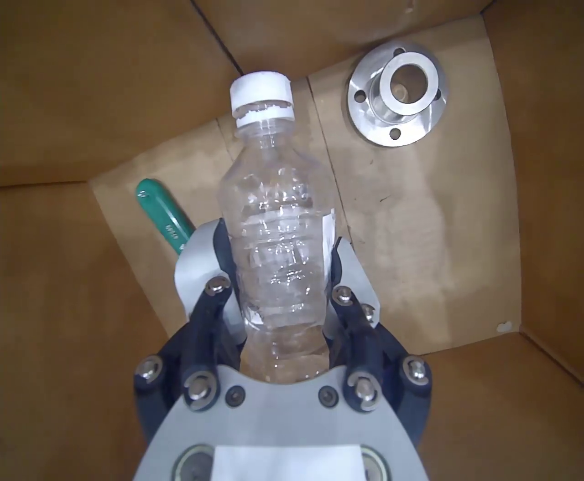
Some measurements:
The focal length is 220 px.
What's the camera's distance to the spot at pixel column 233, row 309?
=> Approximately 0.092 meters.
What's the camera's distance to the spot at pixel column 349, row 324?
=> Approximately 0.080 meters.
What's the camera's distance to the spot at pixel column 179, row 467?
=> Approximately 0.049 meters.
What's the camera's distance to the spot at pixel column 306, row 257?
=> Approximately 0.109 meters.
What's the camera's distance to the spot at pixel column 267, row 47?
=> Approximately 0.124 meters.
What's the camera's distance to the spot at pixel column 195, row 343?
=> Approximately 0.070 meters.
